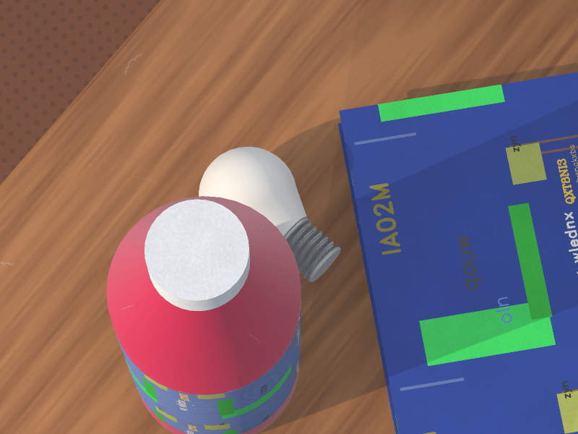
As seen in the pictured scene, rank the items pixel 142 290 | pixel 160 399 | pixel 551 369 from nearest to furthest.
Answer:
pixel 142 290, pixel 160 399, pixel 551 369

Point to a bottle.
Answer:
[208, 315]

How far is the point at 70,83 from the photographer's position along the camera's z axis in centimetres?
143.7

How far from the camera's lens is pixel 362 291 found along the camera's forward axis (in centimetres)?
74.3

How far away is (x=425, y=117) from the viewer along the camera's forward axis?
0.745m

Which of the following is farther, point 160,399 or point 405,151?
point 405,151

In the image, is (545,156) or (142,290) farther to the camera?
(545,156)

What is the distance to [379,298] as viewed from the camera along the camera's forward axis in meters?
0.726

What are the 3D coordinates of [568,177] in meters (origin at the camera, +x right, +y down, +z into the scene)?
(0.101, -0.014, 0.738)

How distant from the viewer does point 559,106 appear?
74.6 centimetres

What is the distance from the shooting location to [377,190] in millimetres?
737

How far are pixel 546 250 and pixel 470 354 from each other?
4.7cm

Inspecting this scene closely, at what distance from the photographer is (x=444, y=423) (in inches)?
28.11

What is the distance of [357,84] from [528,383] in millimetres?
132

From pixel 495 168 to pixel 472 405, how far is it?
8.7 cm

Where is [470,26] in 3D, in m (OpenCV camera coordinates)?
(0.068, -0.072, 0.771)

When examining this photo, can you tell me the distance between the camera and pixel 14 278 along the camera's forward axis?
745 mm

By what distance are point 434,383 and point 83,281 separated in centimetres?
13.3
